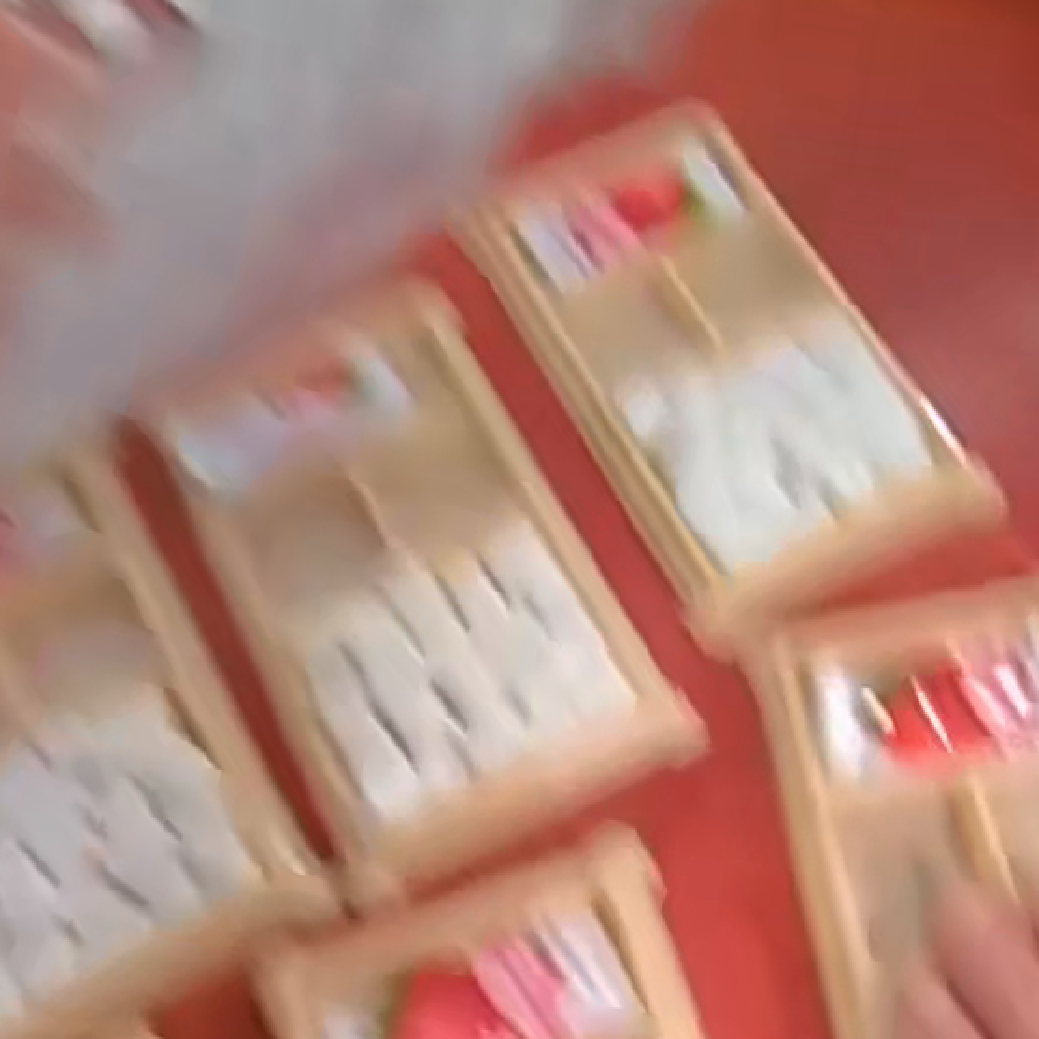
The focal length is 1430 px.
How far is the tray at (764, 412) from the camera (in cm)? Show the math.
Edge pixels: (583, 143), (849, 586)
Actual span ≈ 12.7 cm
Span in the image = √((849 - 583)² + (586 - 143)²) = 517 px
Distance from the camera = focal length · actual span / span in the image = 1430 · 12.7 / 517 = 35.1 cm
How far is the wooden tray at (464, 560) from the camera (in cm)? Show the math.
Edge pixels: (319, 332), (551, 824)
Actual span ≈ 12.4 cm
Span in the image = √((551 - 319)² + (824 - 332)²) = 544 px
Distance from the camera = focal length · actual span / span in the image = 1430 · 12.4 / 544 = 32.6 cm
